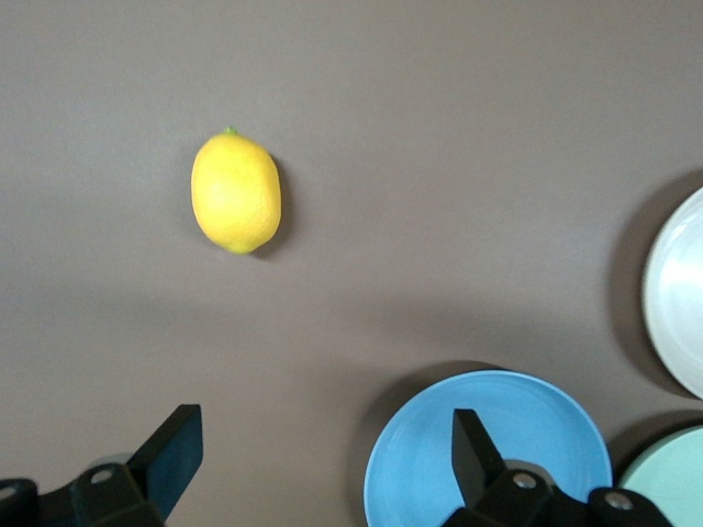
Is the beige plate at column 682, row 284 left or right of the robot hand? right
Is the fingertip distance to the blue plate at column 515, row 440 shorter than 40 cm? Write 1 for yes and 0 for no. 1
How far vertically does the beige plate at column 682, row 284 sit from the gripper's forward line, in the gripper's own frame? up 3.3 cm
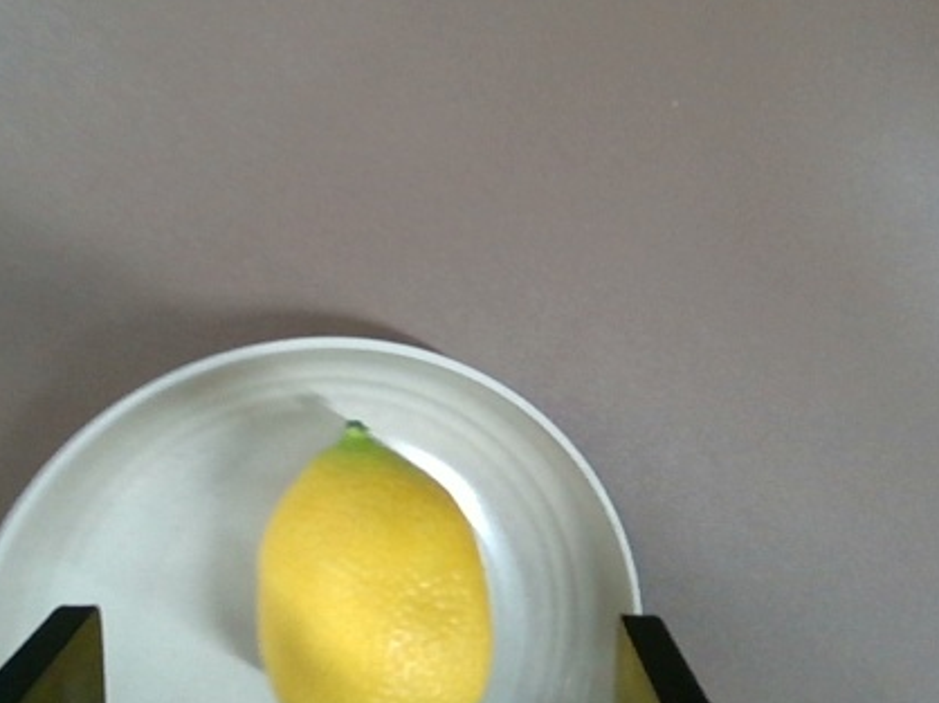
Is the fingertip distance to the lemon shorter than 7 cm? Write 1 for yes and 0 for no. 1
